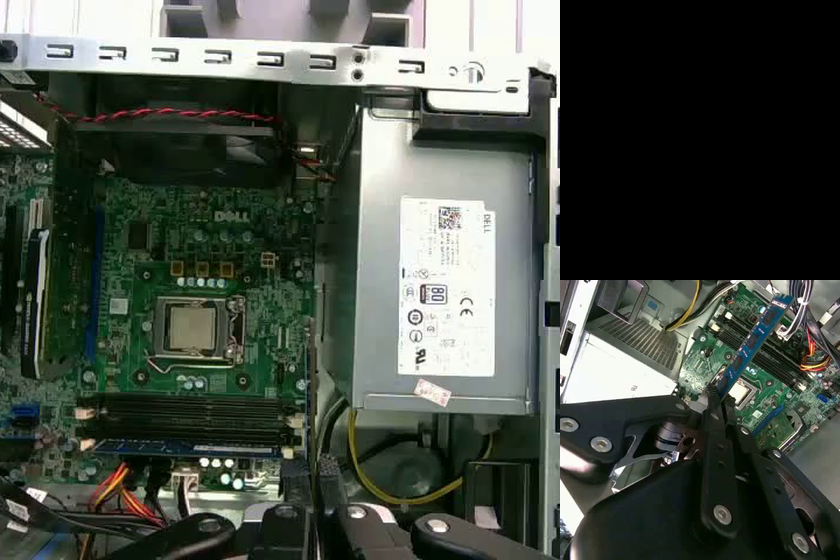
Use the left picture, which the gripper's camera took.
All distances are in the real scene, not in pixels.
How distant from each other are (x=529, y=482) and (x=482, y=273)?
0.304ft

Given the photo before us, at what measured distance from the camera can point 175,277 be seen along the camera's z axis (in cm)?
34.3

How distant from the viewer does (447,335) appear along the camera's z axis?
0.20 meters

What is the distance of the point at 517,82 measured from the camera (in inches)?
7.72

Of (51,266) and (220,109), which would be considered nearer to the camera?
(220,109)

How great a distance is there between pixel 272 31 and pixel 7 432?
1.190ft

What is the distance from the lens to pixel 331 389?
350 mm

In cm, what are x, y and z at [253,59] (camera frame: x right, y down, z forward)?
(-1.1, -9.2, 19.3)

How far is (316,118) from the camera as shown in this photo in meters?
0.25

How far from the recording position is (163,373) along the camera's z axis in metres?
0.34

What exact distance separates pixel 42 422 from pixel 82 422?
3.4 cm

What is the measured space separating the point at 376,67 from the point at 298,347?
205mm

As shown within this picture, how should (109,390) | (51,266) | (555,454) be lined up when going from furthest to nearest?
1. (109,390)
2. (51,266)
3. (555,454)

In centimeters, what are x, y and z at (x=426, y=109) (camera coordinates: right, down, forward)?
(6.3, -7.4, 20.0)

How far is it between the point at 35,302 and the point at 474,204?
245 millimetres

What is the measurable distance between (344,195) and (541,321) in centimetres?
11.6

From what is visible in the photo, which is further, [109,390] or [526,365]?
[109,390]

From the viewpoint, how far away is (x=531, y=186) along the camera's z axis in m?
0.20

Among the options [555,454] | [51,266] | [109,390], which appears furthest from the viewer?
[109,390]

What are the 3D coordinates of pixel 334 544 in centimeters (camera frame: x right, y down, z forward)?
(1.2, 6.1, 10.5)

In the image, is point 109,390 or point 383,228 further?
point 109,390

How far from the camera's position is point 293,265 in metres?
0.35

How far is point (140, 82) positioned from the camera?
202 mm
